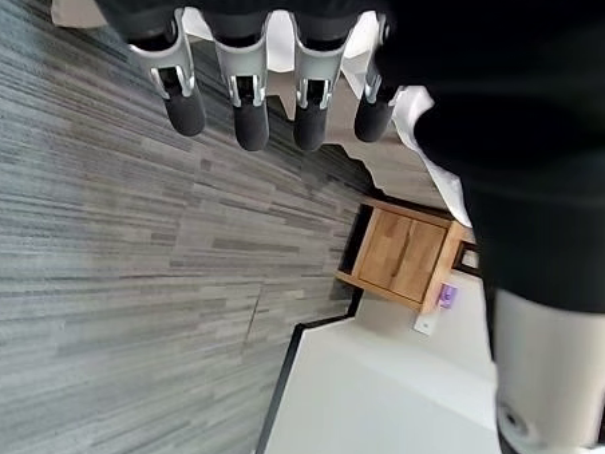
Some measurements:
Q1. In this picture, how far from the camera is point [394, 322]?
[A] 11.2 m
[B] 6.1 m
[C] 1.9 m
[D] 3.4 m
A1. C

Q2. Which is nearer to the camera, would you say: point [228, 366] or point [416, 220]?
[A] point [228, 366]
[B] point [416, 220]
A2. A

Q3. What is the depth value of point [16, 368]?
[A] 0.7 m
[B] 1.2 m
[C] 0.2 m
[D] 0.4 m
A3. A

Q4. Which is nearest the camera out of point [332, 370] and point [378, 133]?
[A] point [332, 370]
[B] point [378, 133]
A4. B

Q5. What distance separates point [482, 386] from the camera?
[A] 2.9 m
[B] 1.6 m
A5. B

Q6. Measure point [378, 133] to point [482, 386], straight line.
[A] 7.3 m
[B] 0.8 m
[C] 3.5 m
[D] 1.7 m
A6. D

